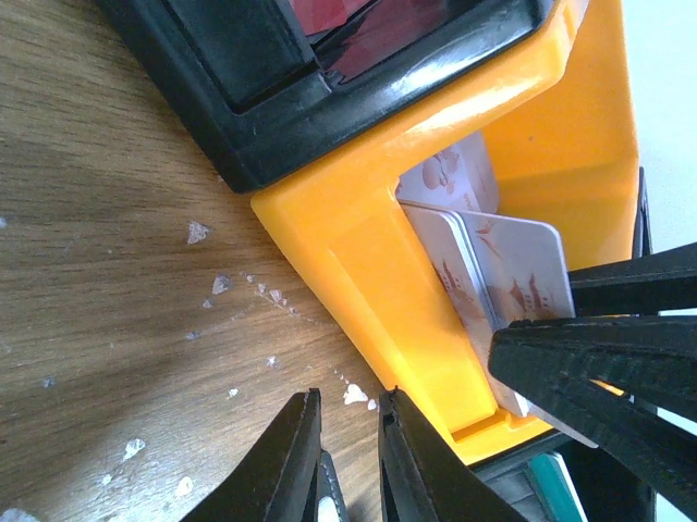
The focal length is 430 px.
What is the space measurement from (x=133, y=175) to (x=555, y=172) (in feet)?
0.670

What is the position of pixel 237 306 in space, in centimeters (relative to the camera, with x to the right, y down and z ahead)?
(-3.0, 1.1, 11.8)

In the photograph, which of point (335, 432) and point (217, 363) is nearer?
point (217, 363)

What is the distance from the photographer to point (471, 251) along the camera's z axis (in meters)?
0.098

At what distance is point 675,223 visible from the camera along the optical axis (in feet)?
1.769

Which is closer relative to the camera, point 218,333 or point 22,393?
point 22,393

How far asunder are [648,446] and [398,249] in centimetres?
7.1

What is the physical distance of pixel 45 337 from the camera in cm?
8.3

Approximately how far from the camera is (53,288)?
85 millimetres

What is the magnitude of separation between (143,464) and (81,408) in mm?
20

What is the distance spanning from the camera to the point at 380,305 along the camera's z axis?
10.7 centimetres

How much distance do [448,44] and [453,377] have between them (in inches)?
3.53

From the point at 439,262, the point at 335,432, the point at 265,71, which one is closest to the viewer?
the point at 265,71

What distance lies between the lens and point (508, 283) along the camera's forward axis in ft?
0.327

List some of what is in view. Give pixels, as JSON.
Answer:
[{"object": "card holder", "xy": [323, 502]}]

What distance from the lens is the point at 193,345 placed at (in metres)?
0.108

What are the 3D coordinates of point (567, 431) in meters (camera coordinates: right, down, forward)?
(0.059, 0.044, 0.113)

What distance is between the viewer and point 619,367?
84 mm
